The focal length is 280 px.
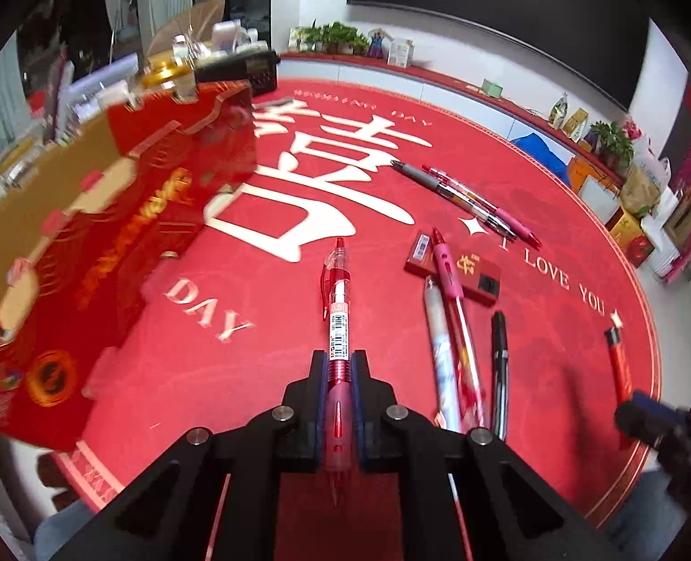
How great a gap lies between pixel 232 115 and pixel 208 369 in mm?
179

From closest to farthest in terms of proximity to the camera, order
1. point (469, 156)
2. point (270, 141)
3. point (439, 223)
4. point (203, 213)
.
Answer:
point (203, 213) < point (439, 223) < point (270, 141) < point (469, 156)

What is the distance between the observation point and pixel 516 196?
0.267m

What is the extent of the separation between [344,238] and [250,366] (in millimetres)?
109

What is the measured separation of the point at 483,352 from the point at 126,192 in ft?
0.745

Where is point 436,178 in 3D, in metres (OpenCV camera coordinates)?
(0.087, -0.097, 0.241)

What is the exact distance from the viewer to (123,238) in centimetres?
11.5

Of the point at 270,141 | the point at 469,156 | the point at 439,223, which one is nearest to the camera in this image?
the point at 439,223

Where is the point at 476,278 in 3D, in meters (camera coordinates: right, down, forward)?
(0.089, -0.002, 0.173)

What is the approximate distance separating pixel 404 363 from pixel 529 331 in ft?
0.335

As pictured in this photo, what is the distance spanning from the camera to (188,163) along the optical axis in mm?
148

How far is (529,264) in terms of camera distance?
204 millimetres

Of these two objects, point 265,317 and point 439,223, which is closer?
point 265,317

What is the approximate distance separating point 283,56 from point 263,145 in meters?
1.871

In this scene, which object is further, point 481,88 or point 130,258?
point 481,88

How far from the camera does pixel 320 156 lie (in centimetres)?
26.6

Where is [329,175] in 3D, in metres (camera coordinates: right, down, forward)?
(-0.014, -0.097, 0.244)

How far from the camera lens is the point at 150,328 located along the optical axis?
0.465 ft

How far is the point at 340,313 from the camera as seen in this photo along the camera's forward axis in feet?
0.450

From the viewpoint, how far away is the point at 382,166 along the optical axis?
26.3 centimetres

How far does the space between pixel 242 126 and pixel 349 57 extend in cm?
177.0

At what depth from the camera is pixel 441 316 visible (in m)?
0.155

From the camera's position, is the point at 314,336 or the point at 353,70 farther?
the point at 353,70
